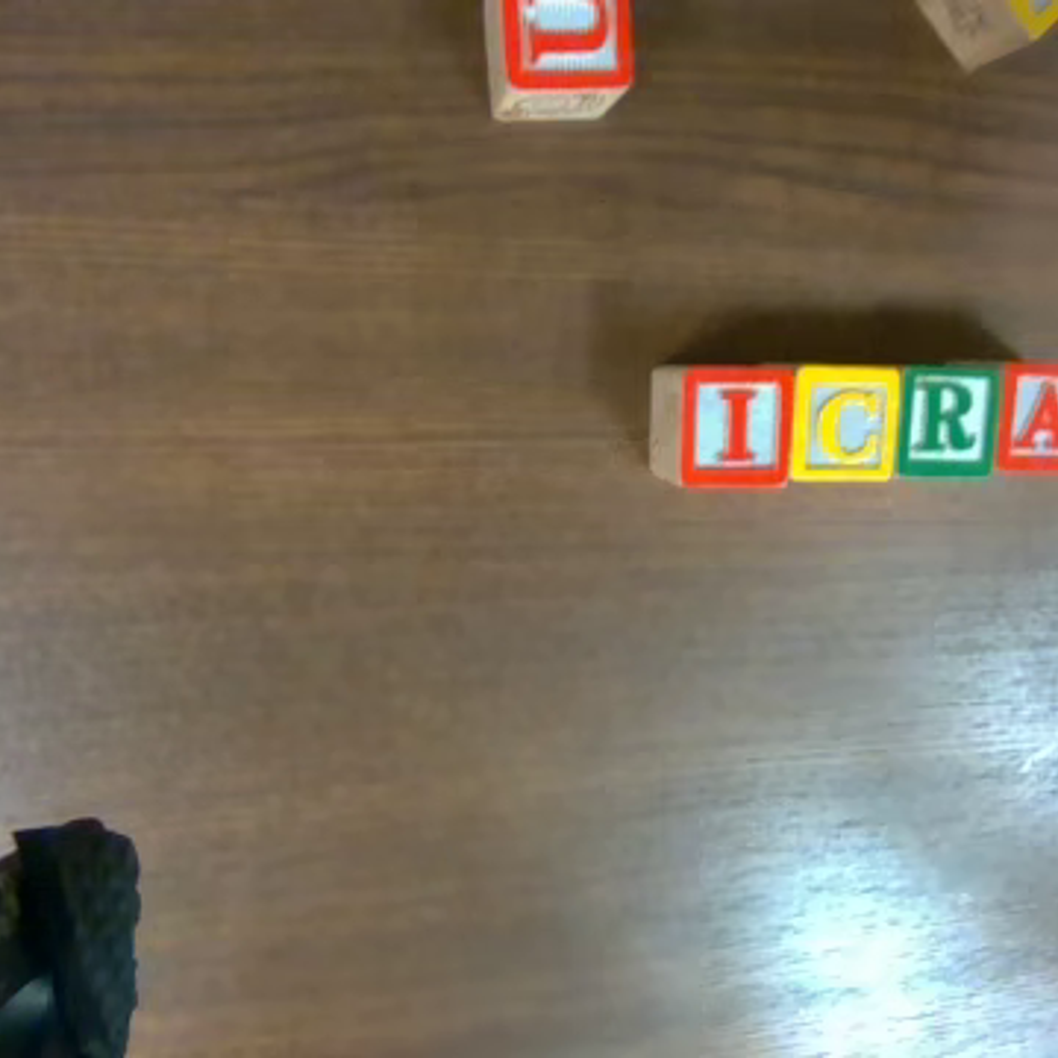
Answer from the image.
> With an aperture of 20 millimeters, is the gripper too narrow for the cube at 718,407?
Yes
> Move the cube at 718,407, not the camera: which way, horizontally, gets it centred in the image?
Left
